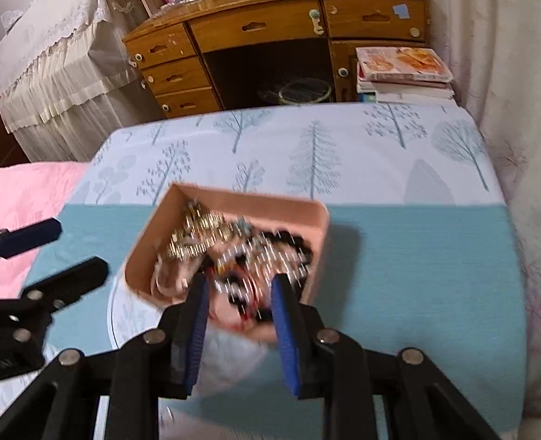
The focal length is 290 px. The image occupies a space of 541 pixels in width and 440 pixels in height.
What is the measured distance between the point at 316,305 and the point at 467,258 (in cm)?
15.5

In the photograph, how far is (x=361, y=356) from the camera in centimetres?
7.2

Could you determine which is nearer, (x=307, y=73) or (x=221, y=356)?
(x=221, y=356)

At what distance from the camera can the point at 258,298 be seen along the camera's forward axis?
0.239 m

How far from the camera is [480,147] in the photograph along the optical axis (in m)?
0.289

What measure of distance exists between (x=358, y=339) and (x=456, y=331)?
3.56 inches

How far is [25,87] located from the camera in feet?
3.772

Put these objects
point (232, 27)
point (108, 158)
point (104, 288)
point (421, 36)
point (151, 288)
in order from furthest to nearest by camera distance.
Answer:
point (232, 27), point (421, 36), point (108, 158), point (104, 288), point (151, 288)

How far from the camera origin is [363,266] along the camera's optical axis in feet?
0.831

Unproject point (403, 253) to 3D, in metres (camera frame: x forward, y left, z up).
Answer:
(0.249, -0.127, -0.032)

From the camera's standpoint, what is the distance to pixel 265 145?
1.238 feet

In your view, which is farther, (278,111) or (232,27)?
(232,27)

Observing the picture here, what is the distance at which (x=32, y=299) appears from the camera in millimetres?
95

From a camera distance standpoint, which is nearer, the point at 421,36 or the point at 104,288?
the point at 104,288

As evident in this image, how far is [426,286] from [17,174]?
1415 mm

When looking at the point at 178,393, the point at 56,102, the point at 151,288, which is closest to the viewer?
the point at 178,393

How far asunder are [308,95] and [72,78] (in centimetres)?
115.4

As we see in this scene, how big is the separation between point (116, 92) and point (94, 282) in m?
1.316

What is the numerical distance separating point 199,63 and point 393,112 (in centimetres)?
91.4

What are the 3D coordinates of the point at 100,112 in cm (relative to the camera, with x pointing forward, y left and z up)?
(119.2, 86.1, 54.8)

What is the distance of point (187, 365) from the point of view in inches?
2.81

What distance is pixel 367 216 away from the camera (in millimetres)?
281

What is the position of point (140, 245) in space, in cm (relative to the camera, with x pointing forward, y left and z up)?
(26.9, 13.2, -2.7)
